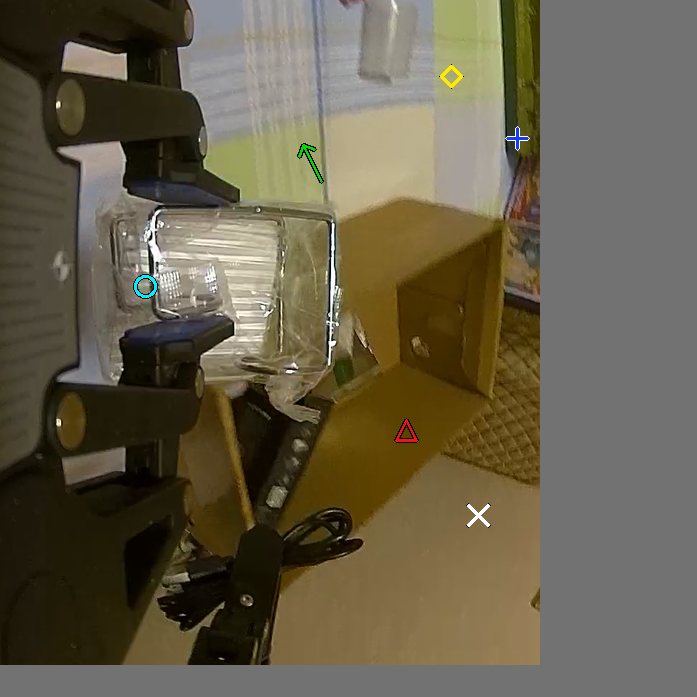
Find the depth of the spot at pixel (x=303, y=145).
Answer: Approximately 0.434 meters
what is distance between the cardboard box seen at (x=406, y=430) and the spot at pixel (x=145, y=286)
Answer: Approximately 0.439 meters
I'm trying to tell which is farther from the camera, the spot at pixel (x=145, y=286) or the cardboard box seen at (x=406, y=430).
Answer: The cardboard box seen at (x=406, y=430)
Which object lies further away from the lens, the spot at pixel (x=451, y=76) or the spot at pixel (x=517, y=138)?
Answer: The spot at pixel (x=517, y=138)
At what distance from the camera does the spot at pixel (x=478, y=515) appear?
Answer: Approximately 0.954 meters
